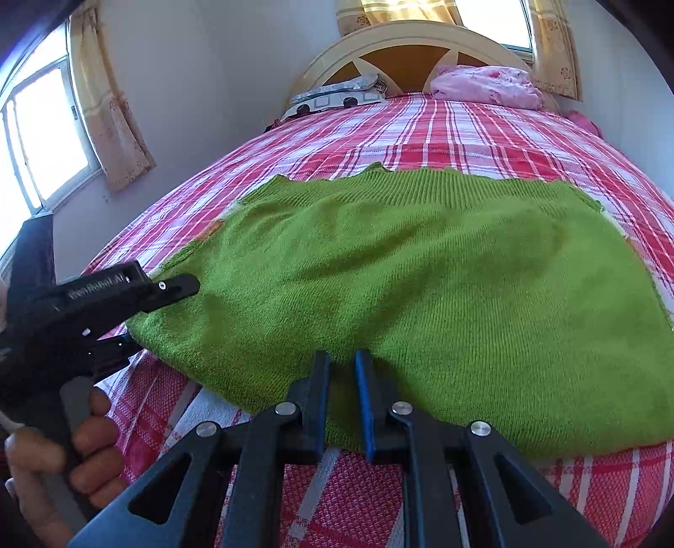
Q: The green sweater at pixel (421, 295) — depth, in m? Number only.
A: 0.124
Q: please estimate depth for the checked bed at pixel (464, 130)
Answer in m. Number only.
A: 0.421
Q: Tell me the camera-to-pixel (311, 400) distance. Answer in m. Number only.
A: 0.082
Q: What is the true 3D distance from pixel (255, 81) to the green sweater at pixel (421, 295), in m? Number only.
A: 2.104
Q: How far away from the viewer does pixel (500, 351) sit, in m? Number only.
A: 0.095
